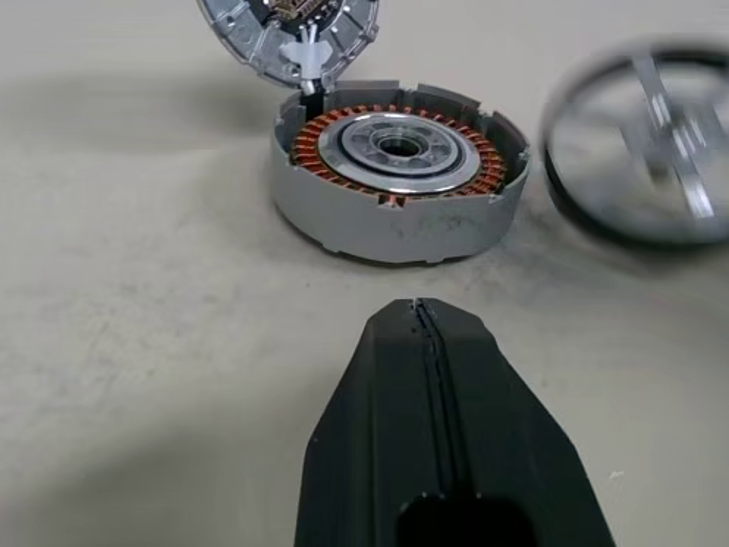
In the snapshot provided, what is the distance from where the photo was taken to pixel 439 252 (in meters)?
0.190

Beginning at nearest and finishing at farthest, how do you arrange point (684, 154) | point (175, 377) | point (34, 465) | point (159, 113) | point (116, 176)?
1. point (34, 465)
2. point (175, 377)
3. point (684, 154)
4. point (116, 176)
5. point (159, 113)

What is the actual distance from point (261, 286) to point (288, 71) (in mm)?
90

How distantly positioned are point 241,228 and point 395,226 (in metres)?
0.057

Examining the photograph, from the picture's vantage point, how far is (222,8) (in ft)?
0.651

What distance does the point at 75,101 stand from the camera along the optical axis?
255 millimetres

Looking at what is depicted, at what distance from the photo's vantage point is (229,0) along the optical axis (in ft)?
0.660

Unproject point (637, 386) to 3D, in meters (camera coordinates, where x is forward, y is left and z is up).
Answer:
(0.166, -0.078, -0.033)

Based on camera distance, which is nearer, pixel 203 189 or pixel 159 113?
pixel 203 189

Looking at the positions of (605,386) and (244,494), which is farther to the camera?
(605,386)

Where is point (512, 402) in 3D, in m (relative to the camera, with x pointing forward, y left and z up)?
(0.070, -0.018, -0.016)

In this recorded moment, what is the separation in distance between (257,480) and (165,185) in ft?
0.417

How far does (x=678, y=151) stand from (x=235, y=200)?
15.0 cm

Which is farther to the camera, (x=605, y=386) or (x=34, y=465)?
(x=605, y=386)

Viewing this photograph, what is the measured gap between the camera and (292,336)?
0.167 metres

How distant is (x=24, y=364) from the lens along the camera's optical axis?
0.486ft

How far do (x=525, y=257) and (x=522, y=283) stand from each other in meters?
0.015

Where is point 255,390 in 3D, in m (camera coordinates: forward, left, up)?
(0.150, 0.028, -0.030)

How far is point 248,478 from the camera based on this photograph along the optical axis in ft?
0.430

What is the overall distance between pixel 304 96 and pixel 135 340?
0.118m

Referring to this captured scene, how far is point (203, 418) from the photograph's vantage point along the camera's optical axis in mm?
142

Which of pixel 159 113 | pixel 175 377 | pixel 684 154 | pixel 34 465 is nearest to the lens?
pixel 34 465

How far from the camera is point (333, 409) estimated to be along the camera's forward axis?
0.078 m
